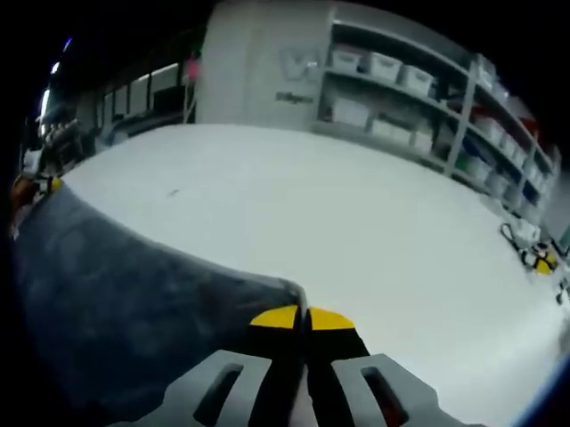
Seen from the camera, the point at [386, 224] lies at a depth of 0.224 m.
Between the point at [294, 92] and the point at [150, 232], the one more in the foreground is the point at [150, 232].
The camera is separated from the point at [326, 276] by 0.149 m.
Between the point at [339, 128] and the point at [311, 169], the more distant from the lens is the point at [339, 128].
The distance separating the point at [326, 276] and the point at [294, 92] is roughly 2.354 m.
